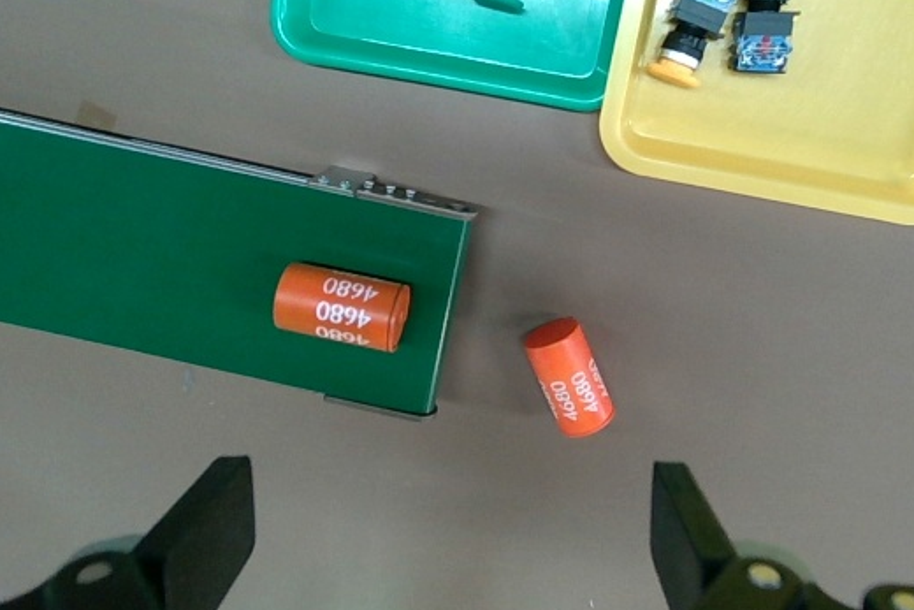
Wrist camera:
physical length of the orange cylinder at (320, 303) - 86 mm.
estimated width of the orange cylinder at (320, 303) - 46 mm.
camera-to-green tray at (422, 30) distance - 492 mm.
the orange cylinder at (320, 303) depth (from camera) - 450 mm.
